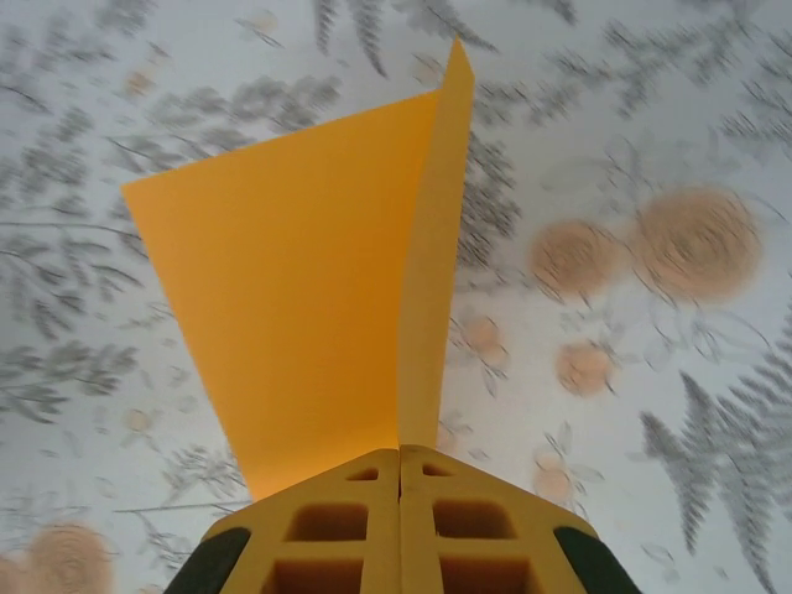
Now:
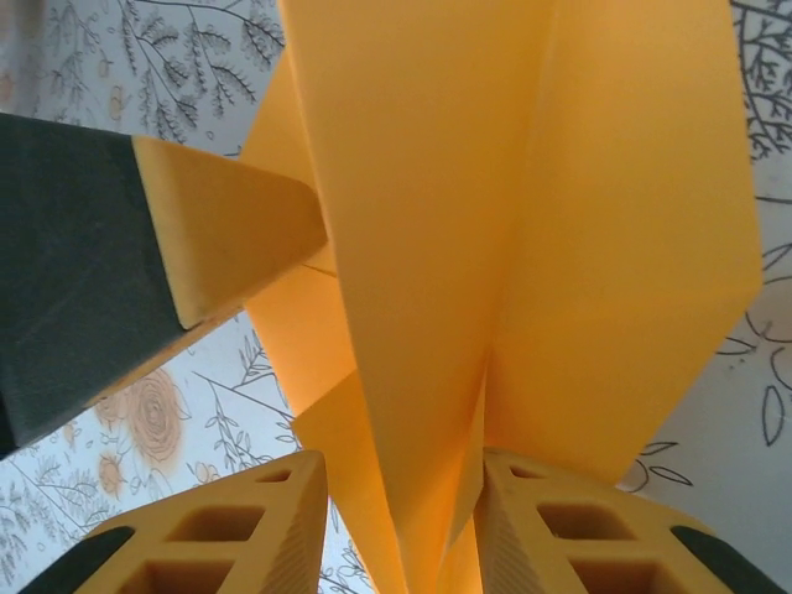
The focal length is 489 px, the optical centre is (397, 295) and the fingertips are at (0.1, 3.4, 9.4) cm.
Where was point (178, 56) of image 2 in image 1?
[52, 261]
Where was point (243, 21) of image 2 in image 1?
[118, 233]
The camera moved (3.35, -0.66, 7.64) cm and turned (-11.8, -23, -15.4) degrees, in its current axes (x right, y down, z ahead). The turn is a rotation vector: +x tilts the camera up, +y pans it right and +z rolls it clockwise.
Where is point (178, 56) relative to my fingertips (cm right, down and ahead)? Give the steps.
Match in image 1: (52, 261)
Lens distortion: small
With the camera's turn undone = (52, 261) rotated by (11.8, 23, 15.4) degrees = (311, 114)
Disparity in x = 311 - 178 = 133 px
Pixels from centre = 311 - 397 = -86 px
Depth = (focal length * move right - pixels from centre * move ahead) / disparity = (489 * 3.35 - (-86) * 7.64) / 133 = (1638.15 - (-657.04)) / 133 = 2295.19 / 133 = 17.3 cm
Right of the camera ≈ -7.8 cm
Down from the camera ≈ -8.6 cm
From the fingertips = (right, down, depth) - fingertips = (-7.8, -8.6, 17.3) - (0.1, 3.4, 9.4) = (-7.9, -12.0, 7.9) cm
Would closing now pinch that exact spot? no
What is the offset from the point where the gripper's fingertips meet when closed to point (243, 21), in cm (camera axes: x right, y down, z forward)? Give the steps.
Match in image 1: (118, 233)
Lens distortion: small
With the camera's turn undone = (118, 233) rotated by (11.8, 23, 15.4) degrees = (366, 97)
Disparity in x = 366 - 243 = 123 px
Pixels from centre = 366 - 397 = -31 px
Depth = (focal length * move right - pixels from centre * move ahead) / disparity = (489 * 3.35 - (-31) * 7.64) / 123 = (1638.15 - (-236.84)) / 123 = 1874.99 / 123 = 15.2 cm
Right of the camera = (x - centre x) * depth / focal length = (243 - 397) * 15.2 / 489 = -4.8 cm
Down from the camera = (y - centre y) * depth / focal length = (21 - 295) * 15.2 / 489 = -8.5 cm
From the fingertips = (right, down, depth) - fingertips = (-4.8, -8.5, 15.2) - (0.1, 3.4, 9.4) = (-4.9, -11.9, 5.8) cm
Would closing now pinch that exact spot? no
